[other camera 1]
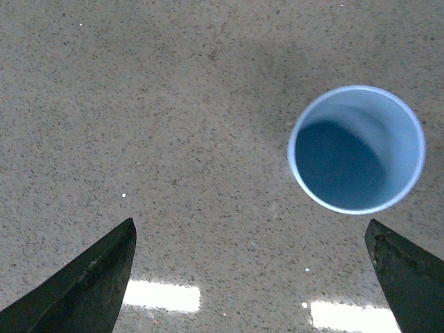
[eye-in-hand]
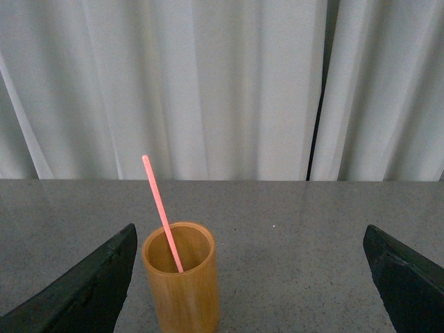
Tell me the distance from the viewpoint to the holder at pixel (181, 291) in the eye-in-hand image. approximately 265 mm
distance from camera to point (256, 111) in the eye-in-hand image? approximately 591 mm
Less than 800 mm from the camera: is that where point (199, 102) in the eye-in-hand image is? yes
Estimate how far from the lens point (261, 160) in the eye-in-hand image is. approximately 633 mm
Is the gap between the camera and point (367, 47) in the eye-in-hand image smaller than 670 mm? yes
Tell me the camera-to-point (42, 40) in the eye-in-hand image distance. approximately 523 mm
